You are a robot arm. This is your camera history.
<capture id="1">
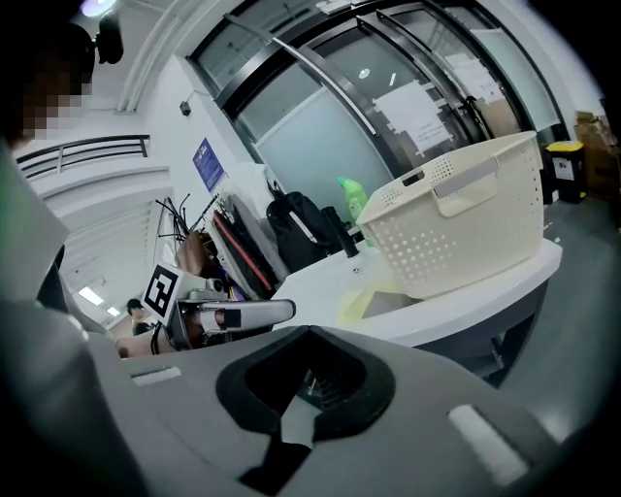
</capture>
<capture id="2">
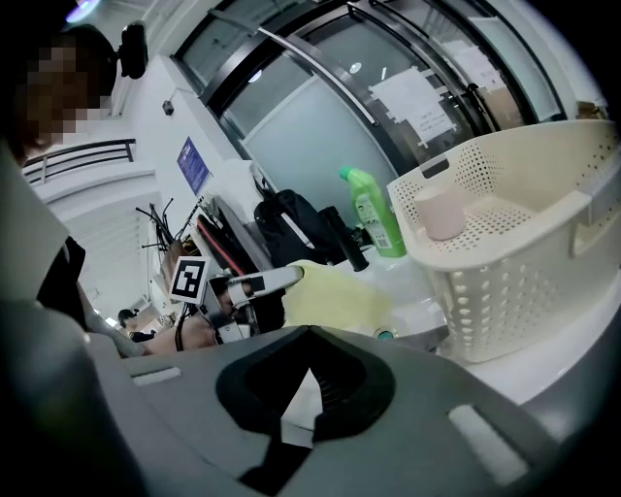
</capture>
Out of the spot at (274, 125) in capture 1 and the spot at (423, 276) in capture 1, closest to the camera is the spot at (423, 276) in capture 1.
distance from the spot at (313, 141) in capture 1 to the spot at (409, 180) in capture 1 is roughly 1077 mm
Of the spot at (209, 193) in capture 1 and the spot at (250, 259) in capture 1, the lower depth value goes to the spot at (250, 259) in capture 1.
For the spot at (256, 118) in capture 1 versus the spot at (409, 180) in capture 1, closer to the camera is the spot at (409, 180) in capture 1.
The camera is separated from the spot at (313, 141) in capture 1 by 1108 mm.
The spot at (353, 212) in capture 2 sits 1148 mm from the camera.
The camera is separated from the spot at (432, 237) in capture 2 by 256 mm.
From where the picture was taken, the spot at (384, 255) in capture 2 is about 345 mm away.
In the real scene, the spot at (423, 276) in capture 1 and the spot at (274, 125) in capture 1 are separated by 1669 mm, point to point.
